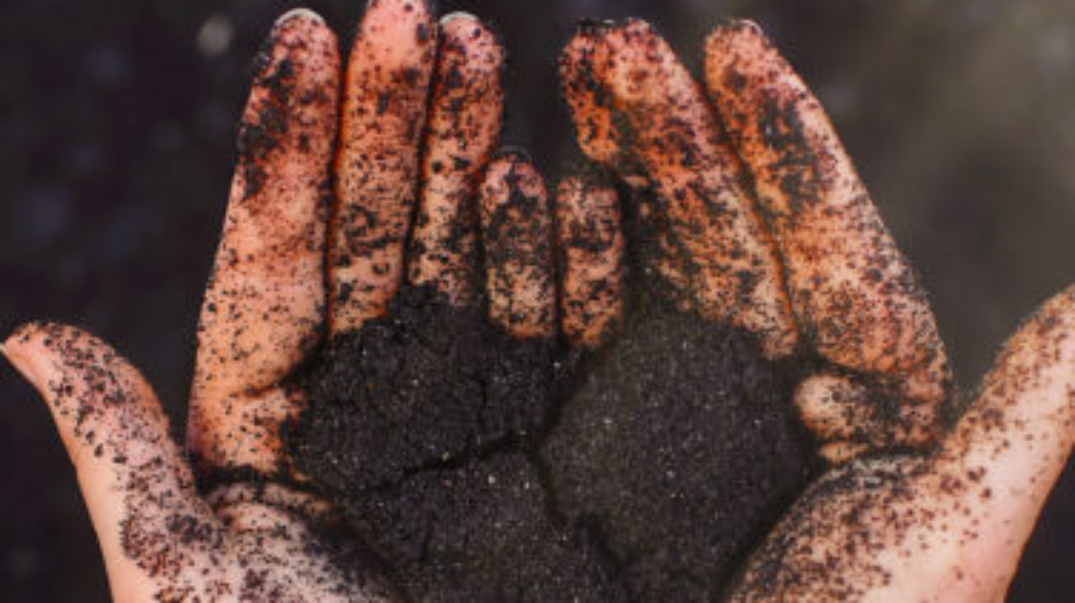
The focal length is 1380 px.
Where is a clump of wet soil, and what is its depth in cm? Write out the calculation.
Position in the image: (550, 495)
Endpoints: (287, 432), (756, 541)
Apparent size = √((756 - 287)² + (541 - 432)²) = 481 px
True size ≈ 8.6 cm
Depth = focal length · true size / apparent size = 1380 · 8.6 / 481 = 24.7 cm
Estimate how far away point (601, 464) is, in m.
0.245
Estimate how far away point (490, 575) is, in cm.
24.6
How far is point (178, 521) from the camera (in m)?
0.235
